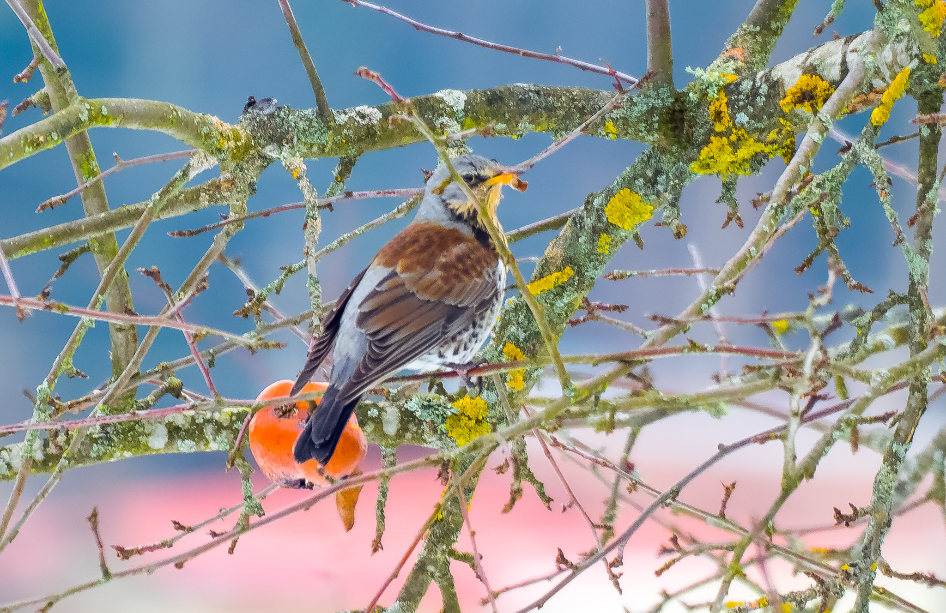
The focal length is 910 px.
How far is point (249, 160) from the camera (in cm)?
63.6
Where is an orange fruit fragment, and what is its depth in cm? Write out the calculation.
Pixel: (286, 433)
Edges: (251, 419), (356, 467)
Size in the image = sqrt((356 - 251)^2 + (467 - 419)^2) = 115 px
Real size ≈ 7.0 cm
Depth = focal length * real size / size in the image = 910 * 7.0 / 115 = 55.4 cm
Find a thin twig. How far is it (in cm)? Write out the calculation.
Pixel: (302, 204)
Edges: (167, 233), (423, 189)
Size in the image = sqrt((423 - 167)^2 + (233 - 189)^2) = 260 px
Real size ≈ 17.3 cm
Depth = focal length * real size / size in the image = 910 * 17.3 / 260 = 60.5 cm
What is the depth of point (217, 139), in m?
0.606
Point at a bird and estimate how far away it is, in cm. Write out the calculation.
Pixel: (414, 299)
Edges: (297, 461), (510, 168)
Size in the image = sqrt((510 - 297)^2 + (461 - 168)^2) = 362 px
Real size ≈ 23.2 cm
Depth = focal length * real size / size in the image = 910 * 23.2 / 362 = 58.3 cm
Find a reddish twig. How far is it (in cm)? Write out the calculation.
Pixel: (113, 168)
Edges: (36, 208), (195, 149)
Size in the image = sqrt((195 - 36)^2 + (208 - 149)^2) = 170 px
Real size ≈ 10.4 cm
Depth = focal length * real size / size in the image = 910 * 10.4 / 170 = 55.7 cm
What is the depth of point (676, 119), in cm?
69.0
